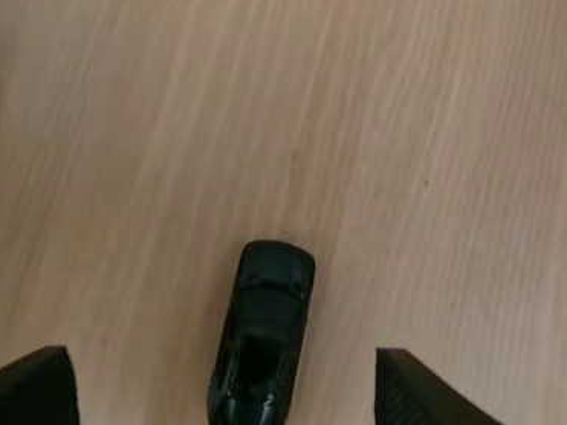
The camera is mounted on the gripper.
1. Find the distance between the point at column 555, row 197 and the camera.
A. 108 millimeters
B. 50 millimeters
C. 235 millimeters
C. 235 millimeters
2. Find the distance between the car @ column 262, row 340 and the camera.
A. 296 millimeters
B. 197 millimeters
B. 197 millimeters
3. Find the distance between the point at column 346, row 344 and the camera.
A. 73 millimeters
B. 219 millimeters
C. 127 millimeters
B. 219 millimeters
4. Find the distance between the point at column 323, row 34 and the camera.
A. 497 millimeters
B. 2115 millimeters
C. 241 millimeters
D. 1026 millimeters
C. 241 millimeters
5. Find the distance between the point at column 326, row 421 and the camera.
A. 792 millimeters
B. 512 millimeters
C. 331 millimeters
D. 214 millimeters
D. 214 millimeters
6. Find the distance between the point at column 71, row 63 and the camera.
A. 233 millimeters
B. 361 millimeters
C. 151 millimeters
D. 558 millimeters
A. 233 millimeters
